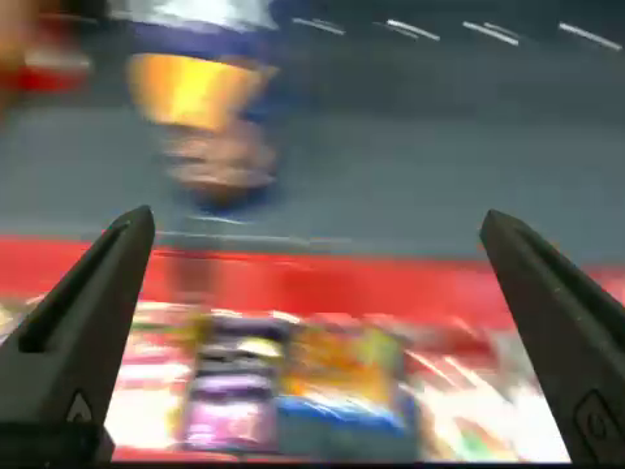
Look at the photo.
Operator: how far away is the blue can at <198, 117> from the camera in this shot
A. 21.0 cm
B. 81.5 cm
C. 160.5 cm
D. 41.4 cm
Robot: A
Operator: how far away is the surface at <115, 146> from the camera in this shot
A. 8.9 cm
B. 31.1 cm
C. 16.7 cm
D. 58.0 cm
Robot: B
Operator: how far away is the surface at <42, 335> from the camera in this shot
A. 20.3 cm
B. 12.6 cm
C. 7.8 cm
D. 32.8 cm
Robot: C
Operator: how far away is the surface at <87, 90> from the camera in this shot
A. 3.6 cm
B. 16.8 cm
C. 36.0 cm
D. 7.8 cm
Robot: C
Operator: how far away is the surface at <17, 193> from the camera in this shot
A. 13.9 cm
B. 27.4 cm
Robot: B
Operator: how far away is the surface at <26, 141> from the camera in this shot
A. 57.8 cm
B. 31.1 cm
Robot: B
